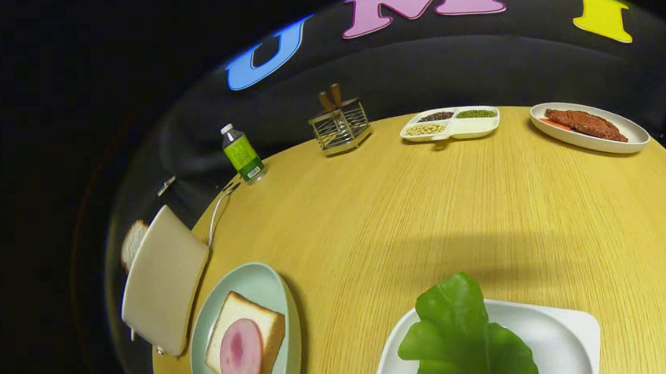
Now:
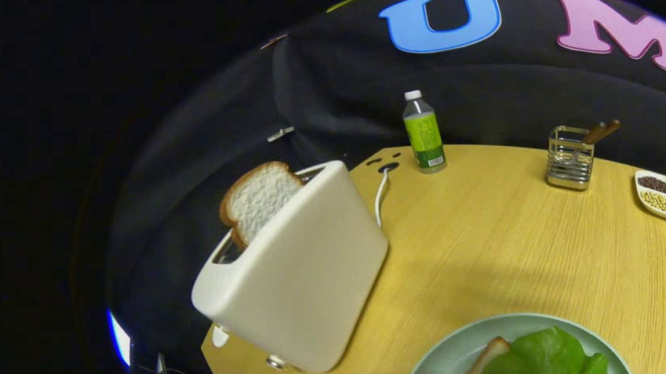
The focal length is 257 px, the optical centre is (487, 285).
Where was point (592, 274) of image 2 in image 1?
[317, 220]
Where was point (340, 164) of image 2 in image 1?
[174, 210]
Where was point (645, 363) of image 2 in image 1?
[340, 289]
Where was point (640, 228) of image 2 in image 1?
[392, 159]
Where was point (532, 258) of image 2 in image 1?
[282, 225]
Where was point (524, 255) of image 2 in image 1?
[278, 225]
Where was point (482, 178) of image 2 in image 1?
[284, 172]
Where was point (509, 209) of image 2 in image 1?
[286, 191]
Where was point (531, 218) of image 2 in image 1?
[296, 191]
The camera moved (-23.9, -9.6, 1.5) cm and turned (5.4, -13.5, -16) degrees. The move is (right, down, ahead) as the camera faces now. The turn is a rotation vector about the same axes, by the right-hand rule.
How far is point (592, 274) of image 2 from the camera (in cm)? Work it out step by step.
Same point in image 1: (317, 220)
Lens distortion: too large to triangulate
Depth: about 29.1 cm
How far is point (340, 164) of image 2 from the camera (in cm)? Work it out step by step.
Same point in image 1: (174, 210)
Lens distortion: too large to triangulate
Depth: about 21.1 cm
